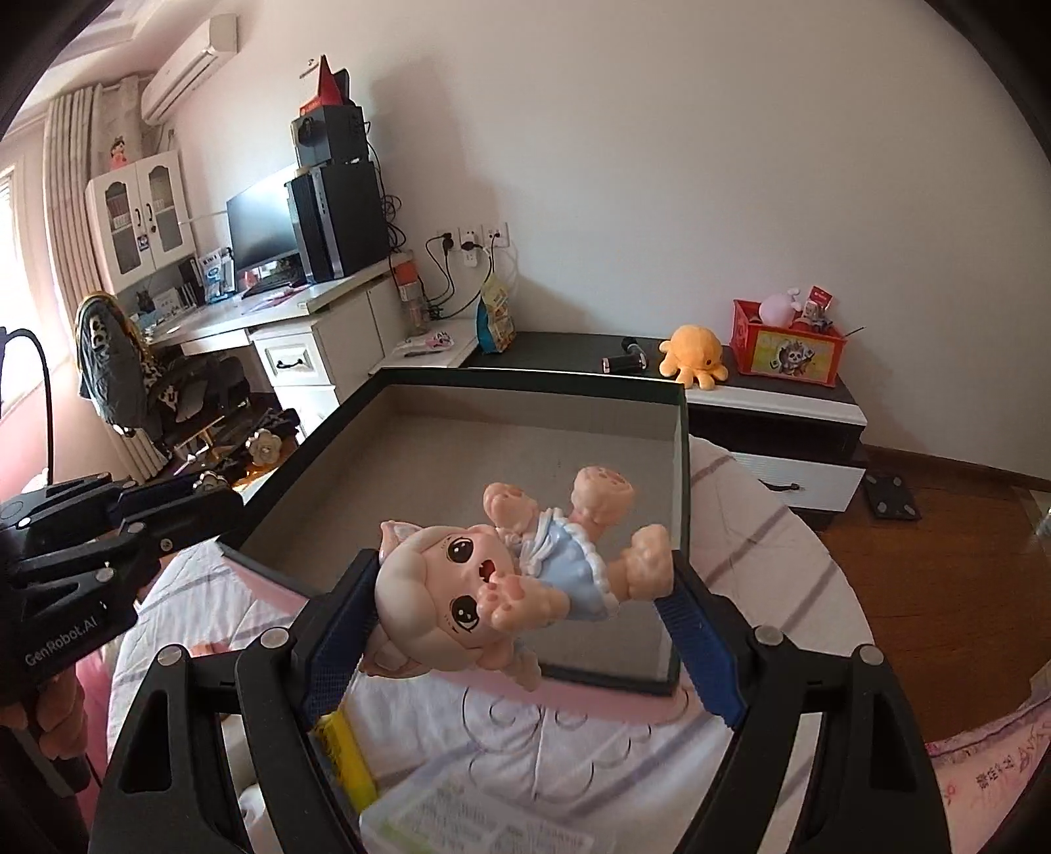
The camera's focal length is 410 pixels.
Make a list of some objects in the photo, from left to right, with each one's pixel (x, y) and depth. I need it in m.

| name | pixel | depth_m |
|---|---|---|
| computer monitor | [261, 230] | 1.205 |
| black speaker | [316, 261] | 1.039 |
| yellow package | [333, 730] | 0.158 |
| black speaker | [334, 133] | 0.853 |
| black speaker | [349, 209] | 1.006 |
| open cardboard box | [423, 447] | 0.353 |
| yellow package | [494, 324] | 1.217 |
| orange octopus plush toy | [695, 352] | 0.954 |
| red toy box | [758, 348] | 0.957 |

